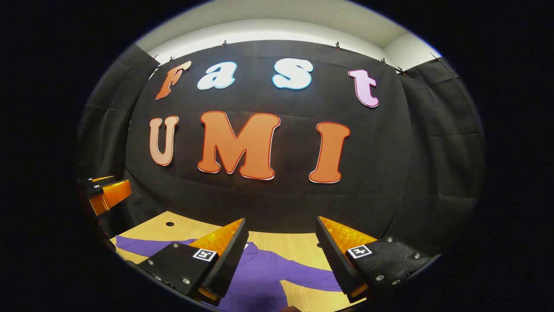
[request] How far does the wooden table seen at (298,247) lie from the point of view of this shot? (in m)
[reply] Approximately 0.570 m.
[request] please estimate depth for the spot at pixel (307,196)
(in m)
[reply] Approximately 0.631 m.
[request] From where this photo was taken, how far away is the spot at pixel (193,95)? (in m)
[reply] Approximately 0.524 m.
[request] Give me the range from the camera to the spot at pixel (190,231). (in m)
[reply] Approximately 0.551 m.
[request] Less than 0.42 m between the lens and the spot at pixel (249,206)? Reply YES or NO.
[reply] NO.
